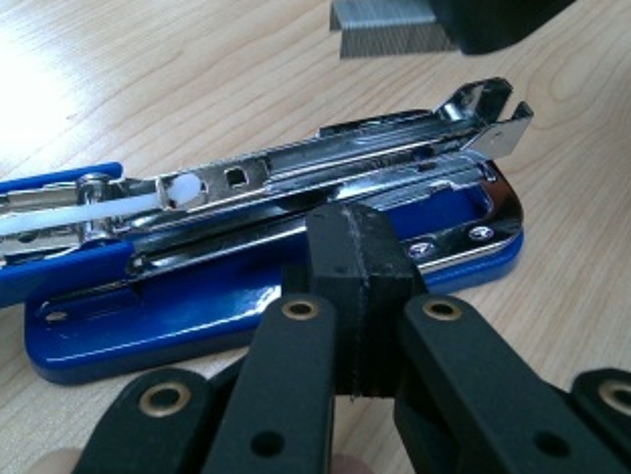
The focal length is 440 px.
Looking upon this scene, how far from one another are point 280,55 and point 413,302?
0.487 ft

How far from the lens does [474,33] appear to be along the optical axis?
92mm

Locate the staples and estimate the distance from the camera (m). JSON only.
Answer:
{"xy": [387, 27], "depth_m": 0.093}

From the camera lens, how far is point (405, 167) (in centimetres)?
11.1

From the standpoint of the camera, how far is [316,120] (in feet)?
0.524

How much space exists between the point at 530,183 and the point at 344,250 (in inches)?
4.17

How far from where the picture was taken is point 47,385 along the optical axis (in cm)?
10.3

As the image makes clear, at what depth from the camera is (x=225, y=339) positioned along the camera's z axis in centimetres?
10.5

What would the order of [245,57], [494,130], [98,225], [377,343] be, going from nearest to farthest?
[377,343]
[98,225]
[494,130]
[245,57]

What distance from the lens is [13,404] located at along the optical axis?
100mm

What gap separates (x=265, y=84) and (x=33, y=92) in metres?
0.087

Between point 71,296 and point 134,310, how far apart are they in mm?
14

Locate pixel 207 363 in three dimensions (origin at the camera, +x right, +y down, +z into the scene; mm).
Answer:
(-27, 31, 108)

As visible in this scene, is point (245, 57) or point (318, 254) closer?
point (318, 254)

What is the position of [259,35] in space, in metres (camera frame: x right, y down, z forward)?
(-0.024, -0.087, 0.188)

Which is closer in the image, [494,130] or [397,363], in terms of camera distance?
[397,363]

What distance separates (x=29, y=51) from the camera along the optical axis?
0.173 meters

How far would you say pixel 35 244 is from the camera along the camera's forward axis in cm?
8.8
